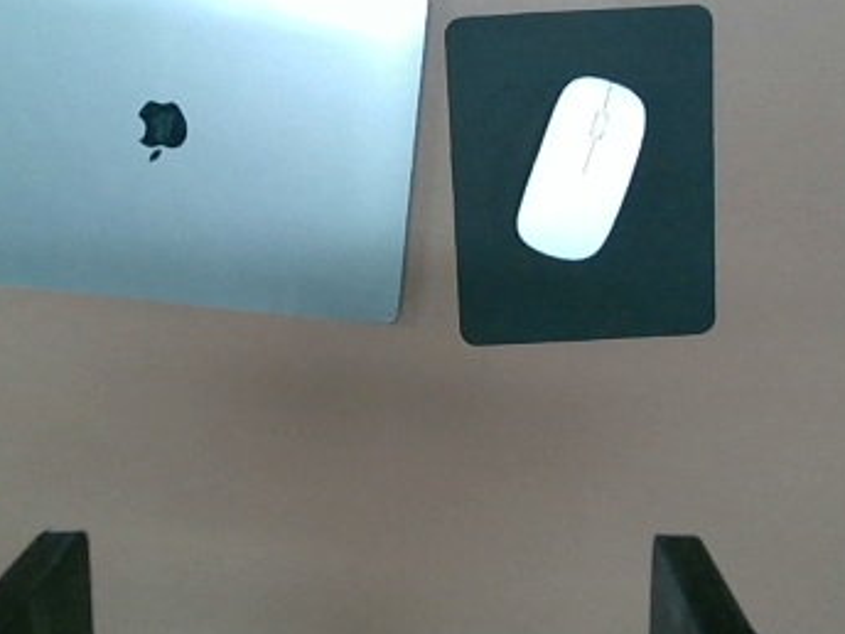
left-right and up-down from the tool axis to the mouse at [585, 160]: 104mm right, 47mm up.
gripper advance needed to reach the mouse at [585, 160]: 432mm.
